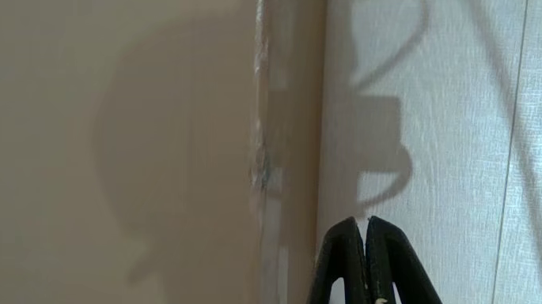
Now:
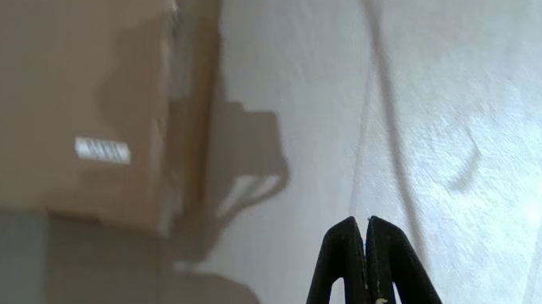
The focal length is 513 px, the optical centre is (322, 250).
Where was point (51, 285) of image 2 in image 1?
out of view
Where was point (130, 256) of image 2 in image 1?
out of view
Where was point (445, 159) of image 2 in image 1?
out of view
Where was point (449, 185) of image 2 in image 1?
out of view
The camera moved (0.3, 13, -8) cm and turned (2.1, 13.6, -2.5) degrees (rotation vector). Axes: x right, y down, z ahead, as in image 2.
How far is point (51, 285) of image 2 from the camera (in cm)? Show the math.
In image 1: out of view, so can't triangulate
Depth ≈ 56.9 cm
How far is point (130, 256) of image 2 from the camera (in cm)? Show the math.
In image 1: out of view, so can't triangulate
Depth ≈ 55.9 cm
